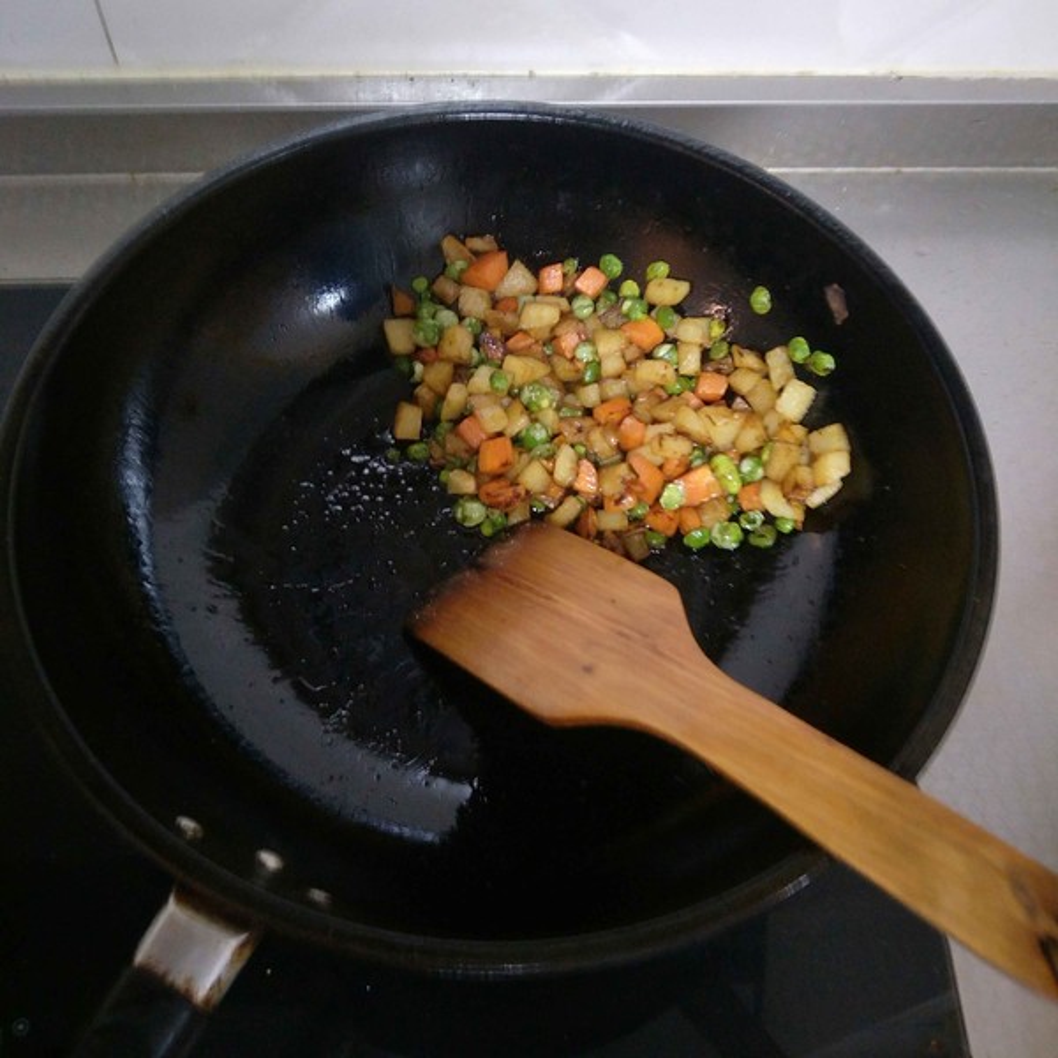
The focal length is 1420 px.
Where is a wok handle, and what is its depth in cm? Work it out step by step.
Position in the image: (170, 983)
Opposite edges: (103, 1057), (224, 919)
Size in the image = sqrt((224 - 103)^2 + (1057 - 919)^2) = 184 px
Real size ≈ 5.5 cm
Depth = focal length * real size / size in the image = 1420 * 5.5 / 184 = 42.4 cm
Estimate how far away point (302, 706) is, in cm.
54.7
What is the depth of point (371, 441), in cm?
59.8
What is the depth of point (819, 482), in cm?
58.2
